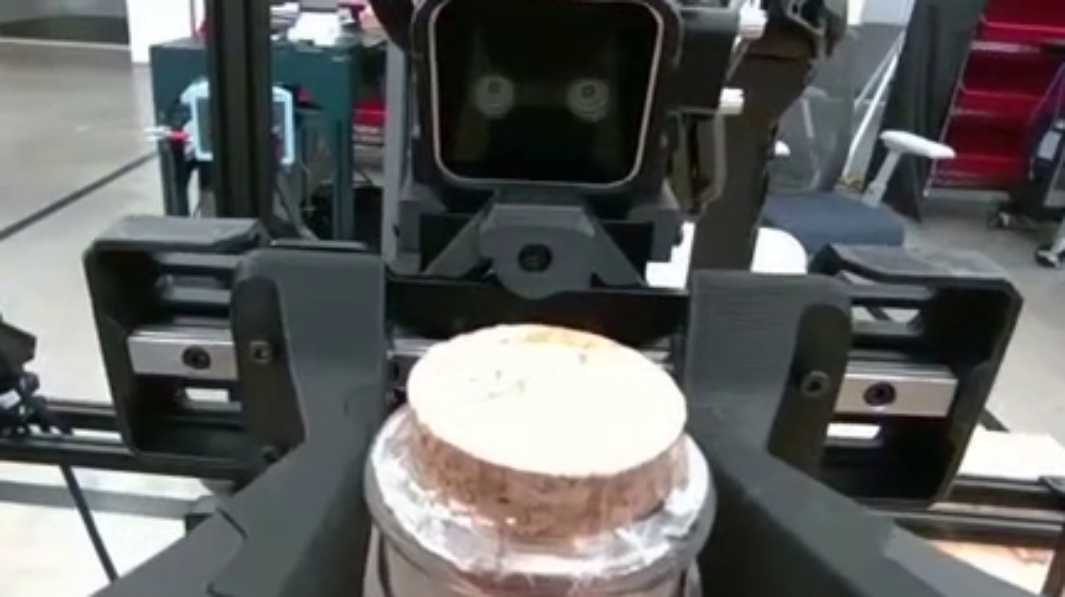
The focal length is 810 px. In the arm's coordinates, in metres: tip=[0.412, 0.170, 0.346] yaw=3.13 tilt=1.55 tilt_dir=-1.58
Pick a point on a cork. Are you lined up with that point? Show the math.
Cork: at (546, 414)
Going straight down, the gripper lands at: (531, 450)
Offset right in the image ≈ -0.001 m
Offset up in the image ≈ -0.019 m, after correcting for the viewing angle (in raw pixels, the point is above the landing spot)
Image right, in the arm's axes = (cos(yaw), sin(yaw)) = (cos(3.13), sin(3.13)) = (-1.000, 0.012)
Image up, in the arm's axes = (-sin(yaw), cos(yaw)) = (-0.012, -1.000)
Move = offset right × image right + offset up × image up = -0.001 × (-1.000, 0.012) + (-0.019) × (-0.012, -1.000) = (0.001, 0.019) m
New position = tip + move = (0.412, 0.170) + (0.001, 0.019) = (0.413, 0.189) m
Length of the move = √(0.001² + 0.019²) = 0.019 m
Lined up (within 0.02 m)? 0.019 < 0.02, so yes
